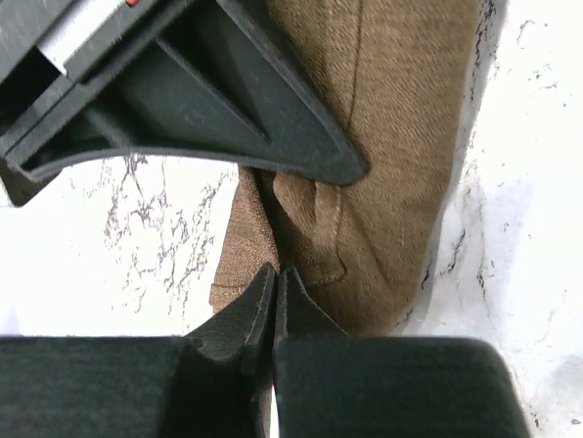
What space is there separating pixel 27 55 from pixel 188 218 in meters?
0.15

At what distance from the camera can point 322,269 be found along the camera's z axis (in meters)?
0.14

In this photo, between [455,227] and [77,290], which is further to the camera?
[77,290]

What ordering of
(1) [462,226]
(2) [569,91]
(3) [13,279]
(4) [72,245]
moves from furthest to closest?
1. (3) [13,279]
2. (4) [72,245]
3. (1) [462,226]
4. (2) [569,91]

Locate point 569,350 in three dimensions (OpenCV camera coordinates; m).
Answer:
(0.091, 0.043, 0.122)

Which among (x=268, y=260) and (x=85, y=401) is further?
(x=268, y=260)

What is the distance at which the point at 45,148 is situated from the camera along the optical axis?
0.13 meters

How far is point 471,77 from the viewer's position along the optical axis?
126 mm

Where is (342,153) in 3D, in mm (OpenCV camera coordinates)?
(18, -23, 134)

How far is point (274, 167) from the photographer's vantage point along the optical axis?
14.0 cm

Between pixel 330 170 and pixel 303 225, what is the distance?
2.4cm

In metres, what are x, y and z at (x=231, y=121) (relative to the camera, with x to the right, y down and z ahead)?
(-0.020, -0.033, 0.131)

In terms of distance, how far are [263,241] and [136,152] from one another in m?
0.06

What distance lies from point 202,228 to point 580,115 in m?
0.19

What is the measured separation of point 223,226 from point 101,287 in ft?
0.65

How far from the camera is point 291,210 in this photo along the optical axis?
0.15 meters

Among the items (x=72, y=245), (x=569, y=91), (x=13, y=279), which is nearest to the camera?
(x=569, y=91)

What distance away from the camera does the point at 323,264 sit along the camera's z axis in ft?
0.47

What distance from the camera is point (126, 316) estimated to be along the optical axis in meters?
0.33

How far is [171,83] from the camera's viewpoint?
0.406ft

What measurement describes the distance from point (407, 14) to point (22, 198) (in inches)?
6.95

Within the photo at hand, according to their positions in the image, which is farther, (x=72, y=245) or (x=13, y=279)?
(x=13, y=279)

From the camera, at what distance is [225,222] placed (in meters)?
0.22
